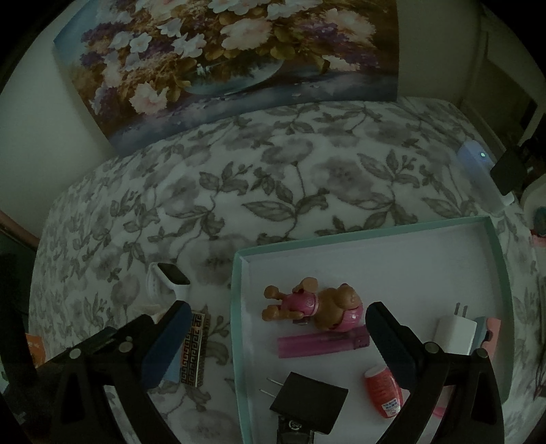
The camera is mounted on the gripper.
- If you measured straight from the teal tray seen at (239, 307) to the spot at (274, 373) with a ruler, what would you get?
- Estimated: 6.9 cm.
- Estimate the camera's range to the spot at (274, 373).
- Close to 16.3 cm.
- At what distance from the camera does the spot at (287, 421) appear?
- Its depth is about 12.9 cm.
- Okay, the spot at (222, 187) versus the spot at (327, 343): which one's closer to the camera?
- Should be the spot at (327, 343).
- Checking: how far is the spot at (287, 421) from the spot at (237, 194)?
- It comes to 24.5 cm.
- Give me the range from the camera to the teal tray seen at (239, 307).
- That's 17.4 cm.
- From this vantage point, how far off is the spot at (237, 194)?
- Depth: 24.5 cm.
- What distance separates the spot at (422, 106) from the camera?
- It's 26.6 cm away.
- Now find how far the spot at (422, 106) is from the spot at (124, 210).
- 57.3 cm or so.
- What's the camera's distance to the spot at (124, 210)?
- Depth: 28.2 cm.
